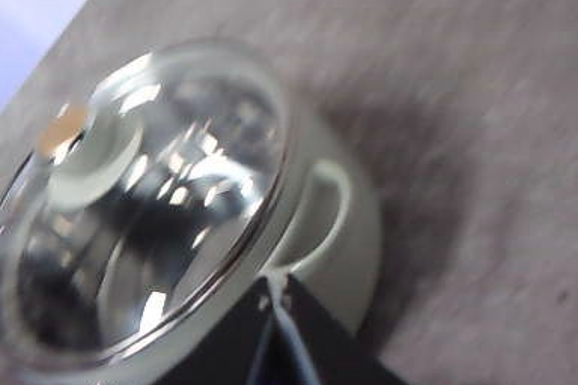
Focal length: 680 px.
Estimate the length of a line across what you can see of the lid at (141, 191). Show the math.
True span ≈ 22.5 cm
Edge pixels: (21, 360), (242, 51)
Span in pixels = √((242 - 21)² + (360 - 51)²) = 380 px
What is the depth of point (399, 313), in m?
0.426
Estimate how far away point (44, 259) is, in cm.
46.9
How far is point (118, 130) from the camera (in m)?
0.393
